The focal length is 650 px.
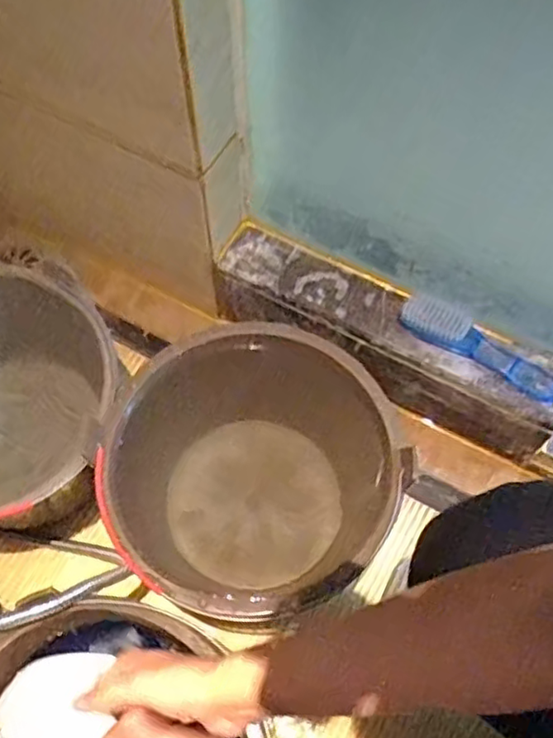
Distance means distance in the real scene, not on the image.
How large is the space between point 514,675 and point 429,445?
1.558 ft

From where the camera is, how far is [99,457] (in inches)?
23.00

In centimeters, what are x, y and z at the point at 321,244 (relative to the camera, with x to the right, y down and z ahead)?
(5.2, -14.1, 79.7)

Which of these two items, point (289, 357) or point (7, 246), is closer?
point (289, 357)

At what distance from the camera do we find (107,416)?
0.62 metres

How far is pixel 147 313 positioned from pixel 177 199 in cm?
24.2

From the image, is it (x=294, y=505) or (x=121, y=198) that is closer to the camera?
(x=294, y=505)

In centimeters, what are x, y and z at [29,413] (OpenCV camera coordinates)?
(-29.7, 5.5, 76.7)

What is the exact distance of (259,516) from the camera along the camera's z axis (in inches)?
27.61

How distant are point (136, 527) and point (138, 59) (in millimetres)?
441

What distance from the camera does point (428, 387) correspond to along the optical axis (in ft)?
2.49

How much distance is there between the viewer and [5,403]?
2.470ft

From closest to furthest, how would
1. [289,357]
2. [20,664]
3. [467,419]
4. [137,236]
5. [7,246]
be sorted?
1. [20,664]
2. [289,357]
3. [467,419]
4. [137,236]
5. [7,246]

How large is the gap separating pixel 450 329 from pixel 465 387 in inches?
2.60

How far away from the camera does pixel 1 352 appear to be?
733 millimetres

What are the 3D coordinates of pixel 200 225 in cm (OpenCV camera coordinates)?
(-8.8, -15.8, 77.0)

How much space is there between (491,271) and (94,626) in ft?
1.67

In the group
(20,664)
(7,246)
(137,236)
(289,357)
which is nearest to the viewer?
(20,664)

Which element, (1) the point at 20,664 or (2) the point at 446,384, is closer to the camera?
(1) the point at 20,664

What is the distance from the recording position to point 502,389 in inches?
28.13

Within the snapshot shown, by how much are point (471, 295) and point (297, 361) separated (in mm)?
200

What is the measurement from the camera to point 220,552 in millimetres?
679

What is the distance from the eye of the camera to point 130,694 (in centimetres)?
42.3
